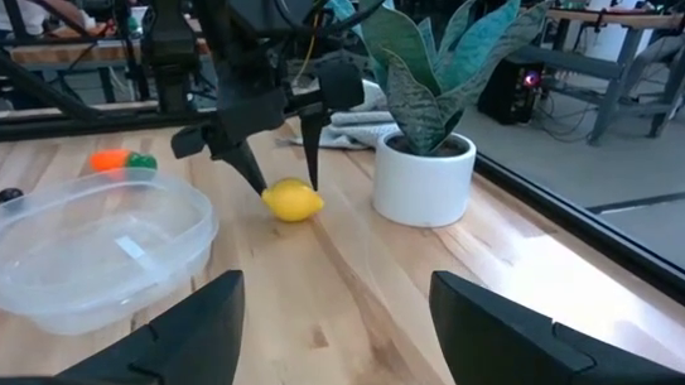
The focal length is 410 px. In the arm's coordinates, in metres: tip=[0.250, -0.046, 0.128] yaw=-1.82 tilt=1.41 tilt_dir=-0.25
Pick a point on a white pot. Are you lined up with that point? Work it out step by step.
White pot: at (419, 176)
Where the gripper would land if it went straight down: below the image
Offset right in the image ~ 0.092 m
Offset up in the image ~ 0.272 m
Image right, in the arm's axes = (cos(yaw), sin(yaw)) = (cos(-1.82), sin(-1.82)) = (-0.247, -0.969)
Image up, in the arm's axes = (-sin(yaw), cos(yaw)) = (0.969, -0.247)
Move = offset right * image right + offset up * image up = 0.092 * (-0.247, -0.969) + 0.272 * (0.969, -0.247) = (0.241, -0.156) m
New position = tip + move = (0.250, -0.046) + (0.241, -0.156) = (0.491, -0.202) m
Distance to move = sqrt(0.241**2 + (-0.156)**2) = 0.287 m
Lined up (within 0.02 m)? 0.287 >= 0.02, so no
